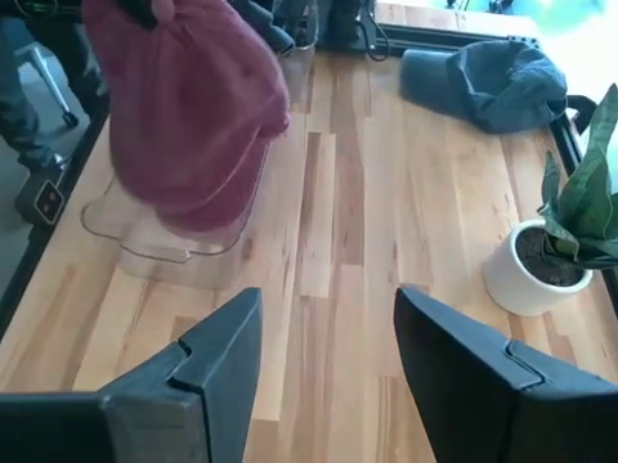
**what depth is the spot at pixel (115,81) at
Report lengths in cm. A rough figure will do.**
About 33 centimetres from the camera.

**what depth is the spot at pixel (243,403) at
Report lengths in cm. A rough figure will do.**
About 8 centimetres from the camera.

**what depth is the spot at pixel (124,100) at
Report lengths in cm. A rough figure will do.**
About 34 centimetres from the camera.

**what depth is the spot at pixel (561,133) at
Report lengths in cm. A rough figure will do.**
About 69 centimetres from the camera.

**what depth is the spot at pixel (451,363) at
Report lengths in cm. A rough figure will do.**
About 8 centimetres from the camera.

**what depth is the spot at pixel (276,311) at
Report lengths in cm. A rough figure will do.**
About 50 centimetres from the camera.

